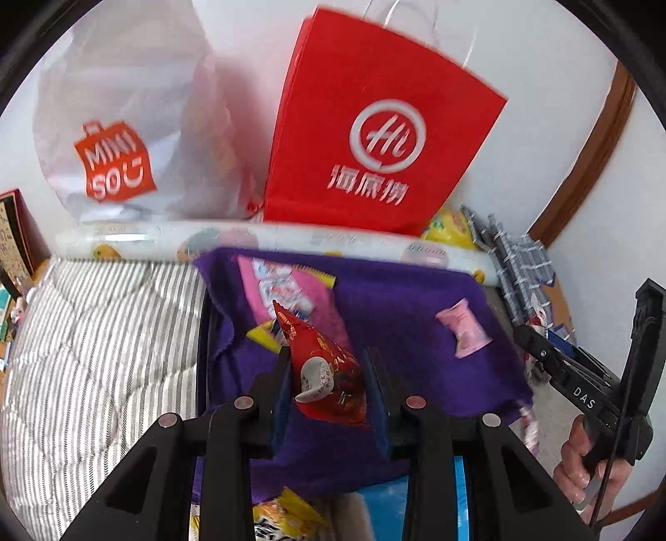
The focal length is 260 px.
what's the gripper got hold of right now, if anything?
it's holding a shiny red snack packet between its jaws.
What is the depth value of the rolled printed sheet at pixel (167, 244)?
8.3 inches
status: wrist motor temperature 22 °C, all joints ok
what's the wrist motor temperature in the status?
22 °C
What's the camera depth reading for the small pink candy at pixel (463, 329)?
10.4 inches
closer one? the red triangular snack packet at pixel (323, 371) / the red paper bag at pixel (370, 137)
the red triangular snack packet
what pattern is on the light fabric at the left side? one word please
striped
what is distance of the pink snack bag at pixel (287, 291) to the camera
7.0 inches
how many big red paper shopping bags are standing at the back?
just one
